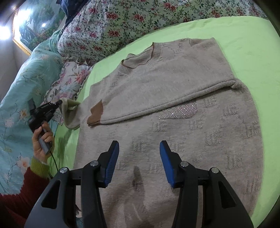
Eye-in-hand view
1. As seen in the photo, which lies farther from the camera: point (196,31) or point (205,142)?
Point (196,31).
2. At what distance from the camera does point (163,70) appear?
About 251mm.
3. Is point (167,91) nearer to the camera than point (151,147), or the other way round?
Point (151,147).
4. closer to camera: point (156,126) or point (125,56)?
Point (156,126).
